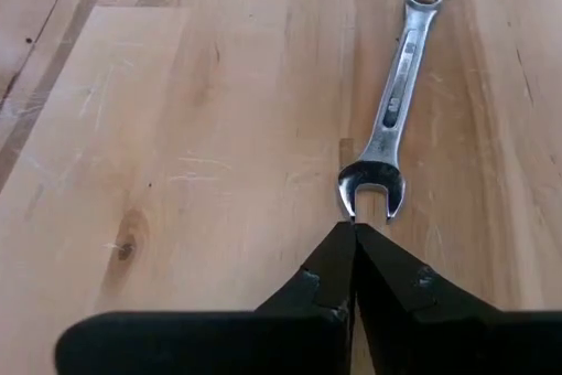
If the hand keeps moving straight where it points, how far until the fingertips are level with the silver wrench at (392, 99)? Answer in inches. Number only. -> 1.6
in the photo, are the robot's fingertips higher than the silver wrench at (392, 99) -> no
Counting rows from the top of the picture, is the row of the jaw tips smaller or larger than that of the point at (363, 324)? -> smaller
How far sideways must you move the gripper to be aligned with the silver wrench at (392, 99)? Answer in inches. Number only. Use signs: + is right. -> +0.6
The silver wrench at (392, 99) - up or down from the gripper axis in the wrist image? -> up
